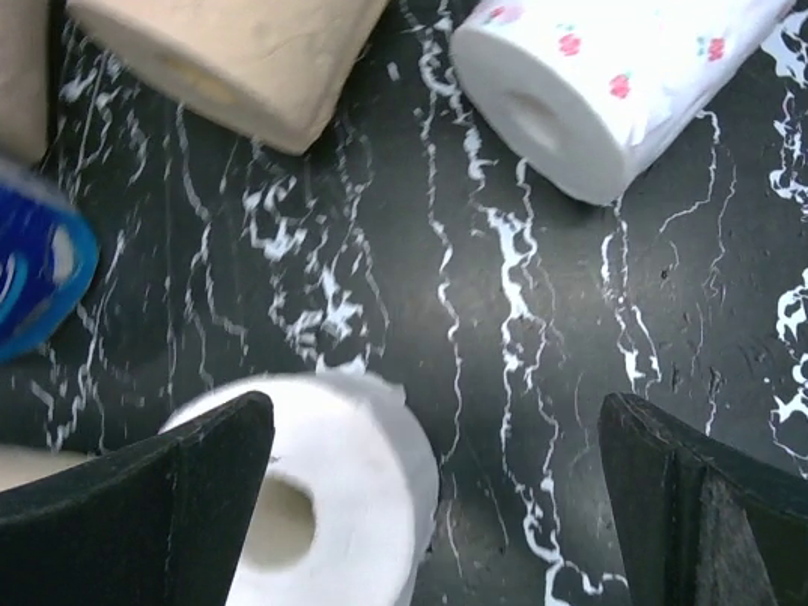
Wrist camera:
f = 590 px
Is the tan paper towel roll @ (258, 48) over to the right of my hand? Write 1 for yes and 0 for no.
0
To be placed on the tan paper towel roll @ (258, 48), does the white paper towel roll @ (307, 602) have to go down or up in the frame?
Up.
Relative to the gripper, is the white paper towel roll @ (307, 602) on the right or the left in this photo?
Left.
